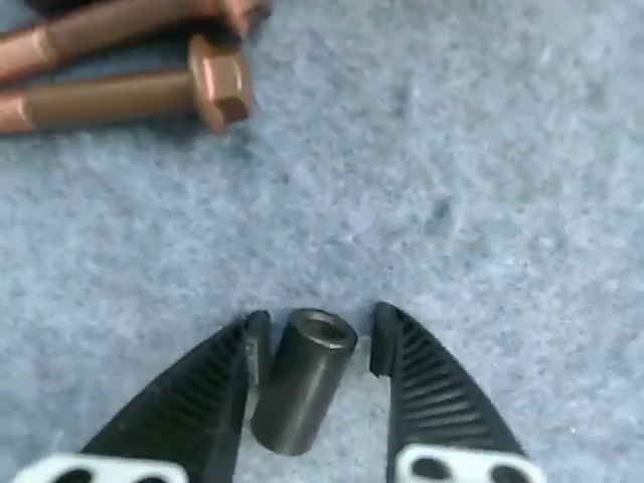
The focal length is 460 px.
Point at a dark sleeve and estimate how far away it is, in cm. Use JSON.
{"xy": [301, 387], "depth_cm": 10.6}
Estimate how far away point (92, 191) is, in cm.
10.6
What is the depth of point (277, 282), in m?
0.115
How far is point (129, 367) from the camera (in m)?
0.120
